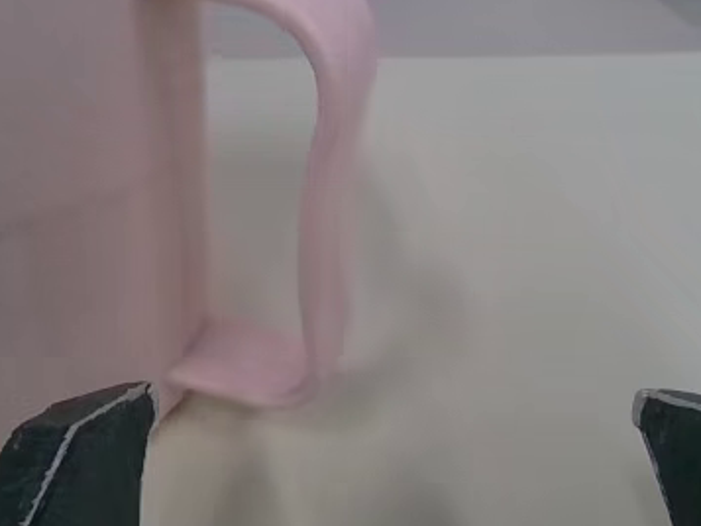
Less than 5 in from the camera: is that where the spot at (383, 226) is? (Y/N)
N

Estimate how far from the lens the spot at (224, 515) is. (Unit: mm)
132 mm

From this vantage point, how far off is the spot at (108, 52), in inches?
3.9 in

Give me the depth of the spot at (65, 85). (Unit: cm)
9.5 cm

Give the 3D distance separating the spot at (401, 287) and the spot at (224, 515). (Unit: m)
0.071 m

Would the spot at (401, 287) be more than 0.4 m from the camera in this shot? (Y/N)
N

